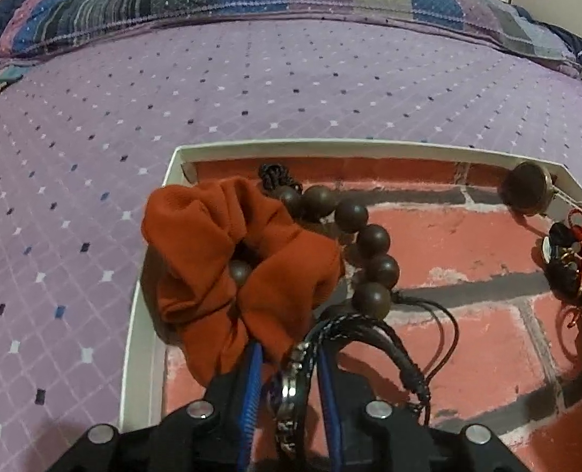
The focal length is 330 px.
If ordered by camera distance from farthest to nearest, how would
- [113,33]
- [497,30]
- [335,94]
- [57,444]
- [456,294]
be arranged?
[497,30], [113,33], [335,94], [456,294], [57,444]

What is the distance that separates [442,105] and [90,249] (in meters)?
0.381

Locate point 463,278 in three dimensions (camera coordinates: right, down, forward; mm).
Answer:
(103, 24, 176)

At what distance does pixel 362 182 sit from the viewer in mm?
228

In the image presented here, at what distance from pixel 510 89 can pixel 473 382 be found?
56.3cm

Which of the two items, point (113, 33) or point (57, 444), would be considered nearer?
point (57, 444)

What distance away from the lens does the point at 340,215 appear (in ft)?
0.573

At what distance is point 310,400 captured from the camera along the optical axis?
5.11 inches

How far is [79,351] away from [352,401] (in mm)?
139

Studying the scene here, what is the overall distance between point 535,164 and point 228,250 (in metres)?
0.239

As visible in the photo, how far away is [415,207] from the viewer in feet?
0.705

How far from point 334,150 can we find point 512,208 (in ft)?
0.509

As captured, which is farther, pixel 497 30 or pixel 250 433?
pixel 497 30

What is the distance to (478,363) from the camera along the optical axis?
0.458ft

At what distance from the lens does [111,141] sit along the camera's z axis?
0.274 m

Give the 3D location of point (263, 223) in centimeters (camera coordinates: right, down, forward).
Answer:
(-1.1, -0.5, 13.0)

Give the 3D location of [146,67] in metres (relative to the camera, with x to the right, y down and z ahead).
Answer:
(-0.220, -0.265, 0.427)

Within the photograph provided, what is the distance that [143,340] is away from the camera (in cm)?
12.1

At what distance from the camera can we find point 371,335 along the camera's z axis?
11.8 centimetres

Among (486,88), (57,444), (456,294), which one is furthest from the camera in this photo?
(486,88)

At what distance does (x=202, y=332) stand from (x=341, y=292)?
7.7 cm

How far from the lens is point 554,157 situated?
0.990 feet

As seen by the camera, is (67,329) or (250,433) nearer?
(250,433)
